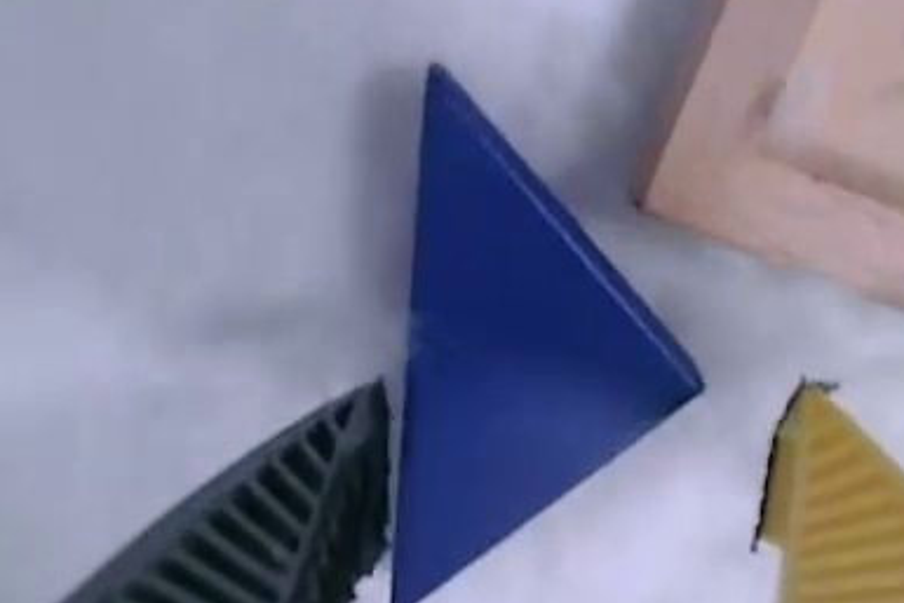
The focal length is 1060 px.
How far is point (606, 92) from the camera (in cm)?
12.3
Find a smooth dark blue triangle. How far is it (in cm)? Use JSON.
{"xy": [545, 367], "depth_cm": 11.9}
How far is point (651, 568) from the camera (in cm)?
13.8
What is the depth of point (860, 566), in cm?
9.7
